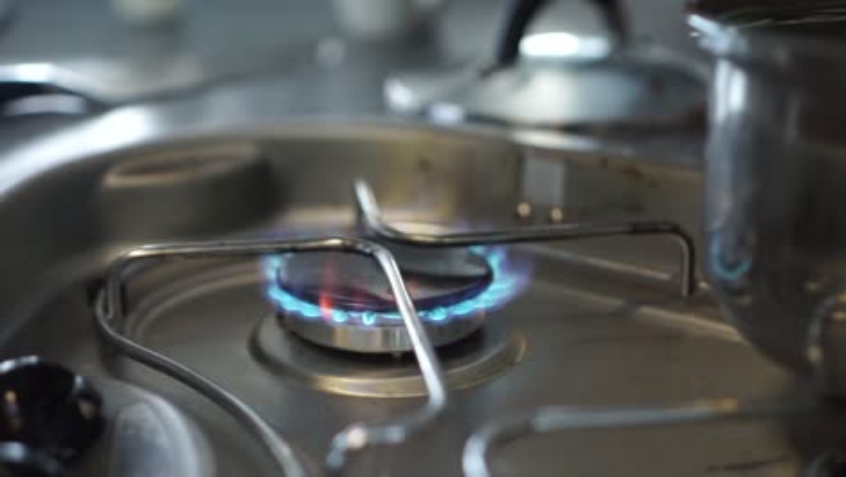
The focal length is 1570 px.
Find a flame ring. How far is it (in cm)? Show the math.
Position in the image: (438, 315)
Edges: (268, 299), (525, 286)
Size in pixels = √((525 - 268)² + (299 - 286)²) = 257 px
Physical size ≈ 8.0 cm
Depth = focal length × physical size / size in pixels = 1570 × 8.0 / 257 = 48.9 cm
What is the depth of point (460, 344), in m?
0.478
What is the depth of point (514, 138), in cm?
55.9
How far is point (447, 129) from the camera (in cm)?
57.6
